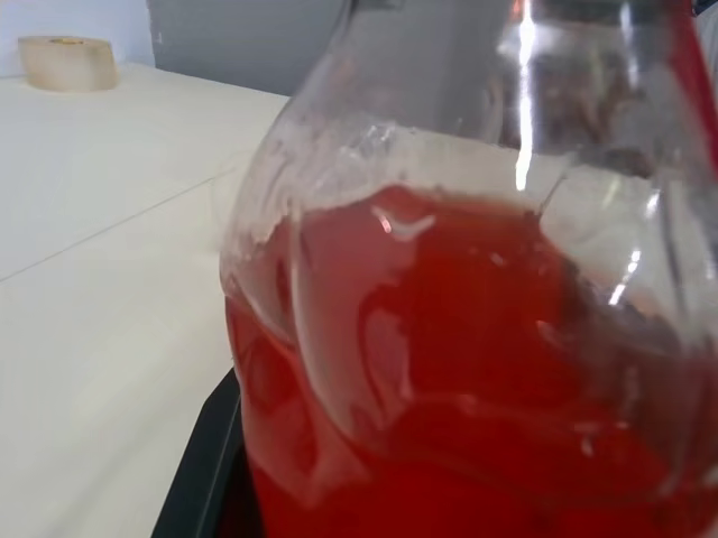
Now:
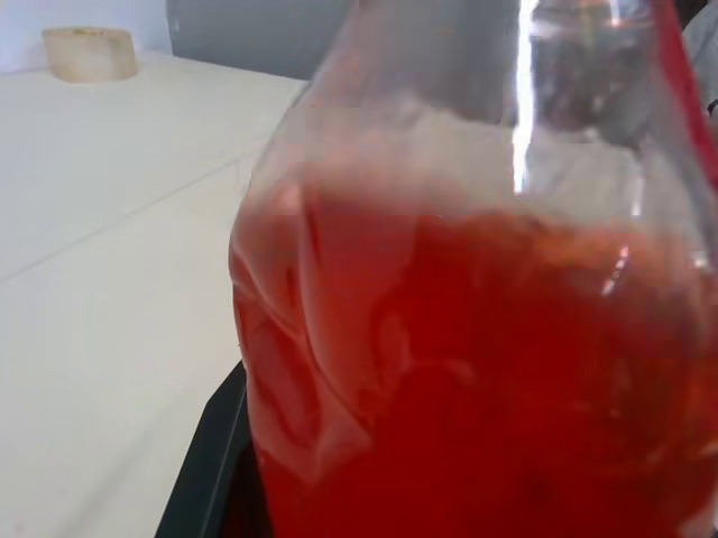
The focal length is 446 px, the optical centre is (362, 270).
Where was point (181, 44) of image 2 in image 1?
[164, 56]
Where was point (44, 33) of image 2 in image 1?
[20, 40]
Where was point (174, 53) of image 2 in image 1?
[157, 65]
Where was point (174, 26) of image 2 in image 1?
[157, 38]
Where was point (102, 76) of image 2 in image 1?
[81, 86]
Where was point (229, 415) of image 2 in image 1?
on the gripper
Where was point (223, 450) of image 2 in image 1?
on the gripper
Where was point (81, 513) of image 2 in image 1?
out of view
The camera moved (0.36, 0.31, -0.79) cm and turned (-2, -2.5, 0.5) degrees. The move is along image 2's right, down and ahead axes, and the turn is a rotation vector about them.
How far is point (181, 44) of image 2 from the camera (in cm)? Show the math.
Match in image 1: (164, 56)
Lens distortion: small
Without the rotation = (164, 56) rotated by (2, 2.5, -0.5) degrees = (182, 42)
Parallax in y = 42 − 44 = -2 px, too small to triangulate
Estimated depth ≈ 86.4 cm
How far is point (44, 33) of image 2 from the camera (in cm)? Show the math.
Match in image 1: (20, 40)
Lens distortion: too large to triangulate
Estimated depth ≈ 62.5 cm
